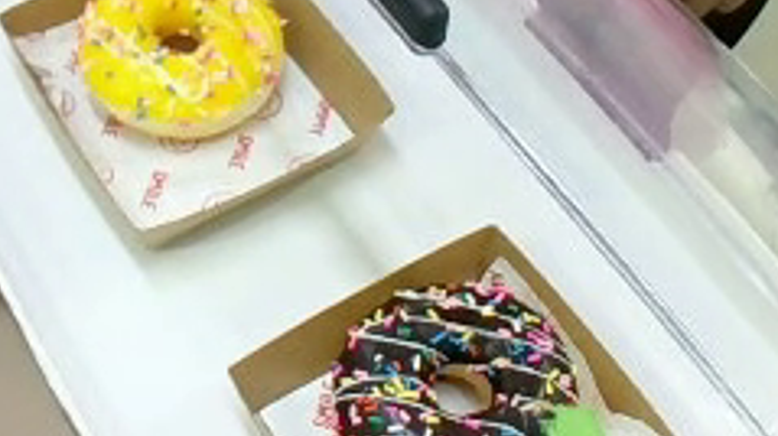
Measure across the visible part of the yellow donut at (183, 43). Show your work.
Real size ≈ 9.1 cm
Opposite edges: (83, 39), (284, 59)
Size in the image = √((284 - 83)² + (59 - 39)²) = 202 px
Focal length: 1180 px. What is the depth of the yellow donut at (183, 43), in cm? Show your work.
Distance from the camera = focal length × real size / size in the image = 1180 × 9.1 / 202 = 53.2 cm
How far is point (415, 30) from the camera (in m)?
0.334
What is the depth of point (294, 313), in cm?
48.2
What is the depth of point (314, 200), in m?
0.517
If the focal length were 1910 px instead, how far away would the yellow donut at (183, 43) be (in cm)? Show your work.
Distance from the camera = focal length × real size / size in the image = 1910 × 9.1 / 202 = 86.0 cm
